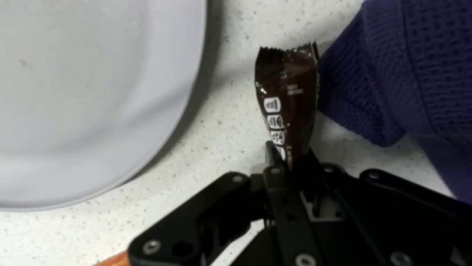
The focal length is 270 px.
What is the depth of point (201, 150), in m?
0.181
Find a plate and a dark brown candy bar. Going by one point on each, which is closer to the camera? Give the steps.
Plate: pixel (100, 56), depth: about 15.6 cm
Dark brown candy bar: pixel (285, 67), depth: about 11.9 cm
Compare the depths: 11.9 < 15.6
Closer to the camera: dark brown candy bar
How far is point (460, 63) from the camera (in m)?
0.111
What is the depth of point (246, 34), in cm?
15.3
